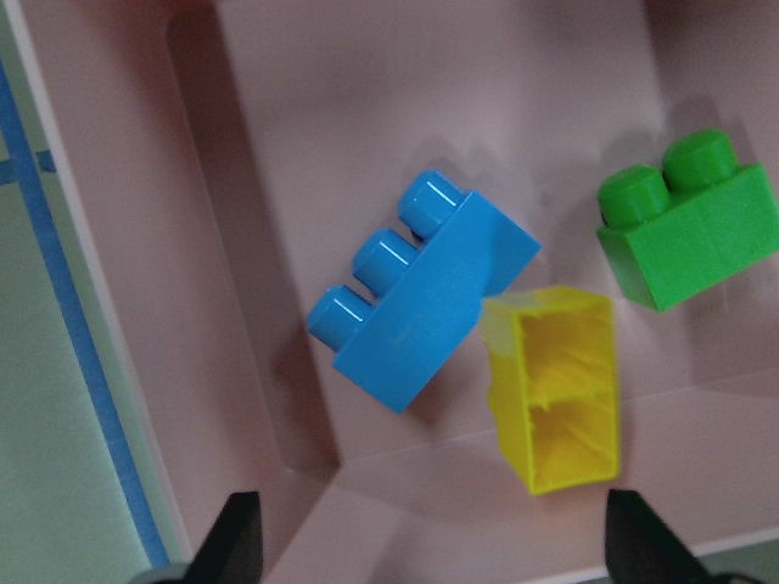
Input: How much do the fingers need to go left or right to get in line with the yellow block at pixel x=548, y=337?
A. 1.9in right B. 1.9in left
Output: A
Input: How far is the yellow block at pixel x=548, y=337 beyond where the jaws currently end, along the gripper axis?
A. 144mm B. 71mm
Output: B
